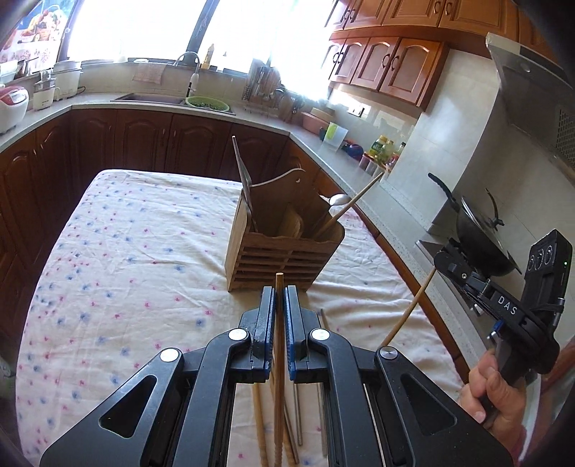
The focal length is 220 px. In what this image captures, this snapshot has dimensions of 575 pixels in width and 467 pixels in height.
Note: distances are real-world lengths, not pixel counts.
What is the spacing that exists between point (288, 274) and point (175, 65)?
5.653 ft

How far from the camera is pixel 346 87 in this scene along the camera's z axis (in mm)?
1402

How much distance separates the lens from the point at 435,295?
0.434m

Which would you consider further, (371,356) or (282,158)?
(282,158)

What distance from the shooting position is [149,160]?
3.676 feet

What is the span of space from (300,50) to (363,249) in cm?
189.7

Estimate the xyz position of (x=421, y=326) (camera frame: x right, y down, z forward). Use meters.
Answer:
(0.330, 0.207, 0.398)

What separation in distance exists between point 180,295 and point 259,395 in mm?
172

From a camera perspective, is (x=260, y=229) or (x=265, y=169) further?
(x=265, y=169)

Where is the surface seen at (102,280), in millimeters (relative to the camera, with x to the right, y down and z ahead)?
(-251, 64, 244)

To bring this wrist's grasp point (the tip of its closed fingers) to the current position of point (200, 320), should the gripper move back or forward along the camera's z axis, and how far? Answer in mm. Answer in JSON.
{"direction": "forward", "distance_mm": 138}

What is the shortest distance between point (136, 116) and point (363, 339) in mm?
1387

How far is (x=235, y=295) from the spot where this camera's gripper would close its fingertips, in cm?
20.9

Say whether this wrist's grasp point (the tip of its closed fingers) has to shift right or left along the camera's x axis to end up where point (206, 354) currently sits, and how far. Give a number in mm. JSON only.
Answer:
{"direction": "left", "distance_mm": 23}

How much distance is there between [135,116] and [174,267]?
1.123 meters

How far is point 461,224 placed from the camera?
0.543 meters

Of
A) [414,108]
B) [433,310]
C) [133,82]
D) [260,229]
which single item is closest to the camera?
[260,229]

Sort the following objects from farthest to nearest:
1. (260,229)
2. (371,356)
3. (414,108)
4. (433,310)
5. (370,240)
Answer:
(414,108) → (370,240) → (433,310) → (260,229) → (371,356)

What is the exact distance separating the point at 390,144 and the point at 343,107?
2.505ft

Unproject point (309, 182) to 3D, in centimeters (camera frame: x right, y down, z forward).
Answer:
(4.7, -7.7, 31.1)

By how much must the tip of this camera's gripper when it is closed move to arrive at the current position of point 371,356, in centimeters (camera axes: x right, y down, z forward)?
(3.3, 0.8, -6.6)

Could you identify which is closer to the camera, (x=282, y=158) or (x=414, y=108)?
(x=414, y=108)

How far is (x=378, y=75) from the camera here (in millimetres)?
900

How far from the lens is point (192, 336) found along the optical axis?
0.246 m

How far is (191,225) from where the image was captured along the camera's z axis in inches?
15.89

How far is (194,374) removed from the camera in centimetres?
5.8

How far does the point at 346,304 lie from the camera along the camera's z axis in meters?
0.385
